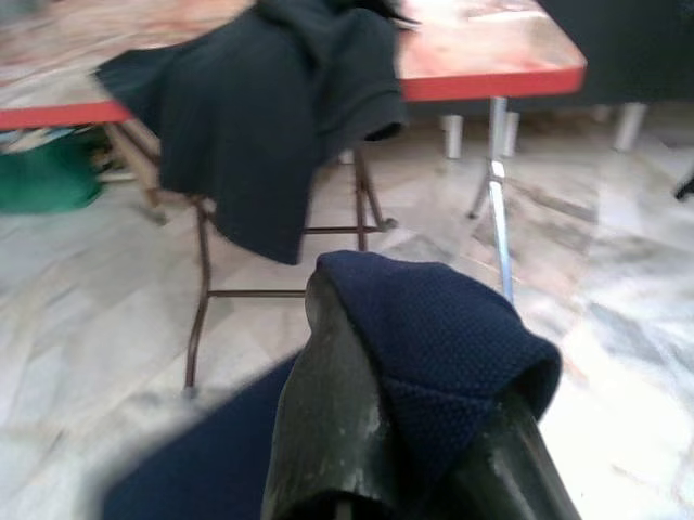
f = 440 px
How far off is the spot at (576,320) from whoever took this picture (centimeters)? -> Approximately 104.0 cm.
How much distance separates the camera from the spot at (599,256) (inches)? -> Close to 47.0 in.
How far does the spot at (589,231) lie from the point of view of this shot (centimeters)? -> Looks like 127.5 cm.
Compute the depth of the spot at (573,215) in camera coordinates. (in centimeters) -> It's about 134.0 cm away.
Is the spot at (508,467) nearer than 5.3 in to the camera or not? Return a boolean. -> true
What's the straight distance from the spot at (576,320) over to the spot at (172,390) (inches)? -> 37.7 in
